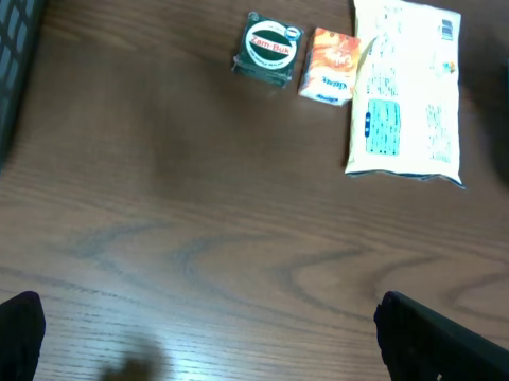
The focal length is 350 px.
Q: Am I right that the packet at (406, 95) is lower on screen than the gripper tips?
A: No.
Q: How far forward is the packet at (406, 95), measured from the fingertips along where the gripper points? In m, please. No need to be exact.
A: The packet at (406, 95): 0.30m.
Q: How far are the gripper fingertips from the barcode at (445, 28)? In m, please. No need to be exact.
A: Around 0.44m, I'd say.
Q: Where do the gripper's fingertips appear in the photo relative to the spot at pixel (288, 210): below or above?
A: In the photo, the gripper's fingertips are below the spot at pixel (288, 210).
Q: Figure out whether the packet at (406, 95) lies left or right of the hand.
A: Going by the photo, right.
